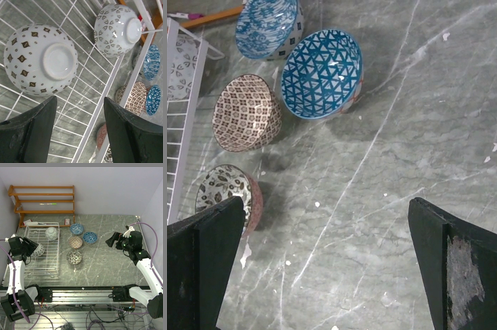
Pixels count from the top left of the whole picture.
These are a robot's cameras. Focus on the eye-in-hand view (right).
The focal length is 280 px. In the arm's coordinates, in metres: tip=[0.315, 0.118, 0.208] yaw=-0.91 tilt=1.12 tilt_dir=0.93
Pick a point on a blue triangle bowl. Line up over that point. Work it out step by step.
Blue triangle bowl: at (321, 73)
Spot straight below the gripper: (416, 209)
Gap right in the picture ~ -0.118 m
Gap up in the picture ~ 0.189 m
Picture right, in the arm's axes = (cos(yaw), sin(yaw)) = (cos(-0.91), sin(-0.91)) = (0.614, -0.790)
Picture up, in the arm's axes = (-sin(yaw), cos(yaw)) = (0.790, 0.614)
Move = gap right * picture right + gap up * picture up = -0.118 * (0.614, -0.790) + 0.189 * (0.790, 0.614) = (0.077, 0.209) m
Target = tip + move = (0.315, 0.118) + (0.077, 0.209) = (0.392, 0.327) m
Length of the move = sqrt(0.077**2 + 0.209**2) = 0.223 m
Lined up already (within 0.02 m)? 0.223 >= 0.02, so no
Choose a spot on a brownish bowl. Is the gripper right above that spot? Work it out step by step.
Brownish bowl: at (246, 112)
Spot straight below the gripper: (416, 209)
Gap right in the picture ~ -0.256 m
Gap up in the picture ~ 0.155 m
Picture right, in the arm's axes = (cos(yaw), sin(yaw)) = (cos(-0.91), sin(-0.91)) = (0.614, -0.790)
Picture up, in the arm's axes = (-sin(yaw), cos(yaw)) = (0.790, 0.614)
Move = gap right * picture right + gap up * picture up = -0.256 * (0.614, -0.790) + 0.155 * (0.790, 0.614) = (-0.035, 0.297) m
Target = tip + move = (0.315, 0.118) + (-0.035, 0.297) = (0.280, 0.415) m
Length of the move = sqrt((-0.035)**2 + 0.297**2) = 0.299 m
Lined up (within 0.02 m)? 0.299 >= 0.02, so no
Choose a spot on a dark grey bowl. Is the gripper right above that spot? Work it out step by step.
Dark grey bowl: at (224, 186)
Spot straight below the gripper: (416, 209)
Gap right in the picture ~ -0.285 m
Gap up in the picture ~ 0.037 m
Picture right, in the arm's axes = (cos(yaw), sin(yaw)) = (cos(-0.91), sin(-0.91)) = (0.614, -0.790)
Picture up, in the arm's axes = (-sin(yaw), cos(yaw)) = (0.790, 0.614)
Move = gap right * picture right + gap up * picture up = -0.285 * (0.614, -0.790) + 0.037 * (0.790, 0.614) = (-0.146, 0.248) m
Target = tip + move = (0.315, 0.118) + (-0.146, 0.248) = (0.169, 0.366) m
Length of the move = sqrt((-0.146)**2 + 0.248**2) = 0.288 m
Lined up (within 0.02 m)? 0.288 >= 0.02, so no
